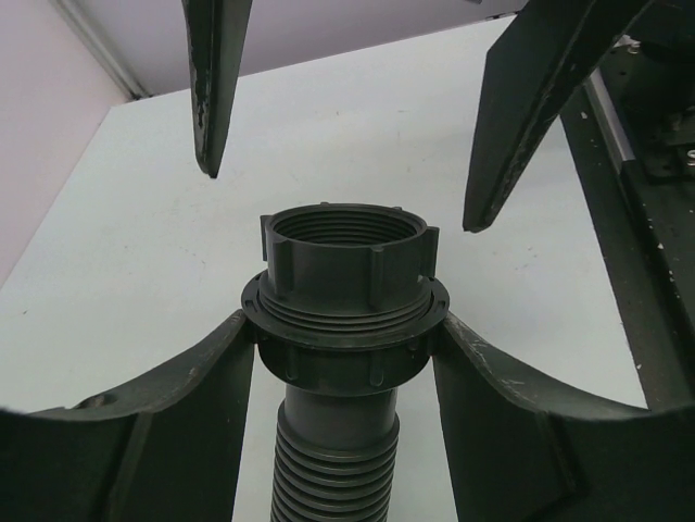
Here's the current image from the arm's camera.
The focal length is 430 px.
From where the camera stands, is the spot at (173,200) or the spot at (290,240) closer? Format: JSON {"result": "spot at (290,240)"}
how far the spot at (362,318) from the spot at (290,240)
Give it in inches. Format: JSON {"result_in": 1.2}
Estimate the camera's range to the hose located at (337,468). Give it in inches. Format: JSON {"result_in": 5.5}
